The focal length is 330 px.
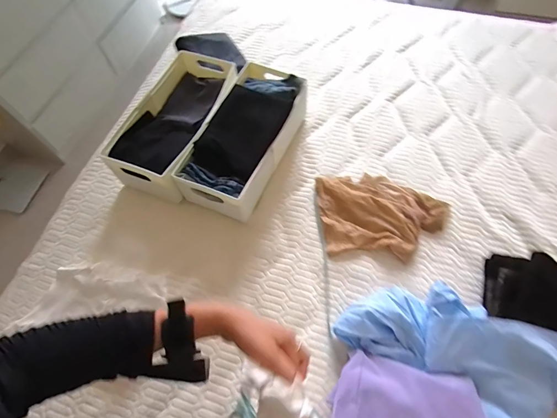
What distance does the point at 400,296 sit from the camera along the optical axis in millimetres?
725

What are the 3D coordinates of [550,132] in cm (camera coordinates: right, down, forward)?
(82.0, -23.2, 100.0)

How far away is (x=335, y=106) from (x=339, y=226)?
0.45 meters

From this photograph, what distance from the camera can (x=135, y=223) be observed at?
91.9cm

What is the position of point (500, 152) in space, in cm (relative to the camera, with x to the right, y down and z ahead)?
(65.8, -16.8, 98.2)

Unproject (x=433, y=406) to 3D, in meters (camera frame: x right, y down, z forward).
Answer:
(0.287, 0.365, 0.613)

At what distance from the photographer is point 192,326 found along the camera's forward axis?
39.2 centimetres

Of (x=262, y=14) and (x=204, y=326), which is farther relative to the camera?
(x=262, y=14)

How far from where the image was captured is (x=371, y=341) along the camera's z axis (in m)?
0.72

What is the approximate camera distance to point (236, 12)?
141.6 cm

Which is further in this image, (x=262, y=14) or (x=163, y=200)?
(x=262, y=14)

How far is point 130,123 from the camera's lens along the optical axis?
3.108ft

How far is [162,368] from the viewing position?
0.39 metres

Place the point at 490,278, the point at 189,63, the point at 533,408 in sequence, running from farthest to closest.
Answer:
the point at 189,63 → the point at 490,278 → the point at 533,408

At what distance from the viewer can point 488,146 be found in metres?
0.99

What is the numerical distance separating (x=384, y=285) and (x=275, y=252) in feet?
0.93

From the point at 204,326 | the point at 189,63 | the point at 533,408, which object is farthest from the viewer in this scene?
the point at 189,63

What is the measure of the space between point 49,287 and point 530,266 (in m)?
1.12

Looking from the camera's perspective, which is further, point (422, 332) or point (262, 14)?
point (262, 14)

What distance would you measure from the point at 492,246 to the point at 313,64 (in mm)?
828

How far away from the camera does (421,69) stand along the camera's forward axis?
1159mm

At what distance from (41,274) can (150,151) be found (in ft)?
1.38

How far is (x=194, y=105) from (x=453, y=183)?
0.81m
